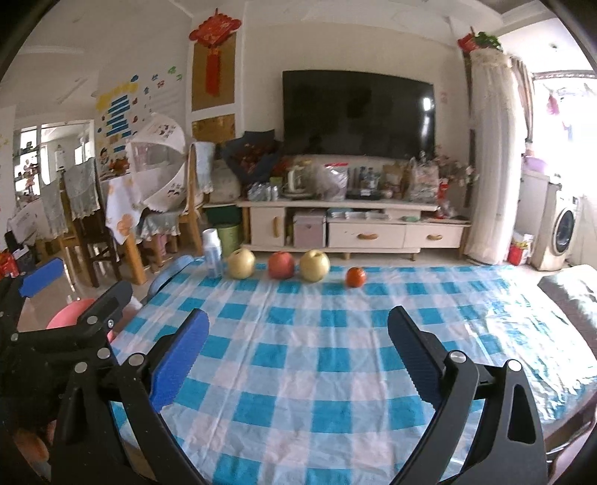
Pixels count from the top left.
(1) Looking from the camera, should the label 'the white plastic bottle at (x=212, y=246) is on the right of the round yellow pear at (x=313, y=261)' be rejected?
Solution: yes
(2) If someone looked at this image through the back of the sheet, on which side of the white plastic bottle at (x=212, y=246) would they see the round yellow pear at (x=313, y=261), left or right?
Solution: left
